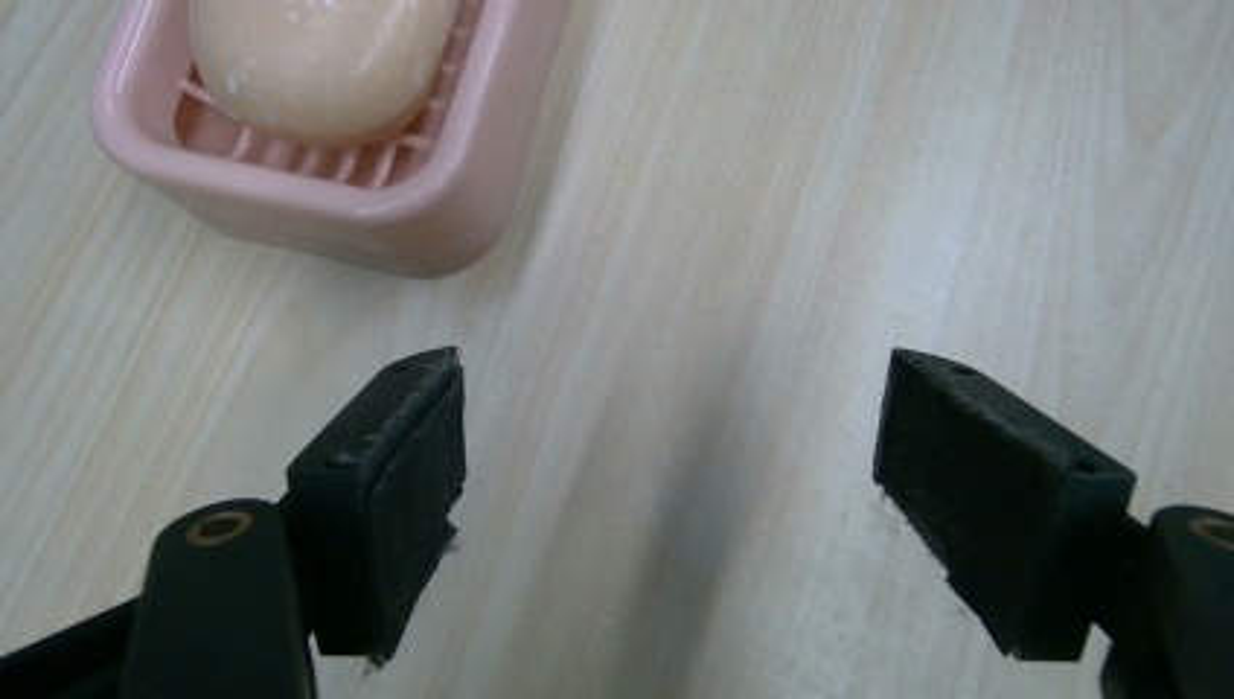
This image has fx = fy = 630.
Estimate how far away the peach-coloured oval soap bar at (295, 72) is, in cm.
12.8
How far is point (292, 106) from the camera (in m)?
0.127
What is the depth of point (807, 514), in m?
0.144
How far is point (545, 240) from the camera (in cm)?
15.8
